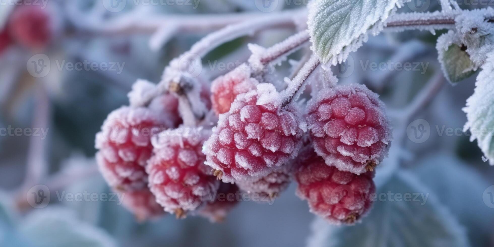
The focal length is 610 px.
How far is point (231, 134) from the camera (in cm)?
11.6
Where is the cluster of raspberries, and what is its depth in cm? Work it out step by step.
Pixel: (248, 151)
Edges: (98, 159), (390, 142)
Size in the image = √((390 − 98)² + (159 − 142)²) = 292 px
Real size ≈ 6.1 cm
Depth = focal length × real size ÷ size in the image = 610 × 6.1 ÷ 292 = 12.7 cm
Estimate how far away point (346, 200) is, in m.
0.125
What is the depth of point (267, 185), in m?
0.129
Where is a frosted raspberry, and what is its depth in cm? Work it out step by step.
Pixel: (255, 135)
Edges: (215, 171), (292, 105)
Size in the image = √((292 − 215)² + (171 − 105)²) = 101 px
Real size ≈ 2.0 cm
Depth = focal length × real size ÷ size in the image = 610 × 2.0 ÷ 101 = 12.1 cm
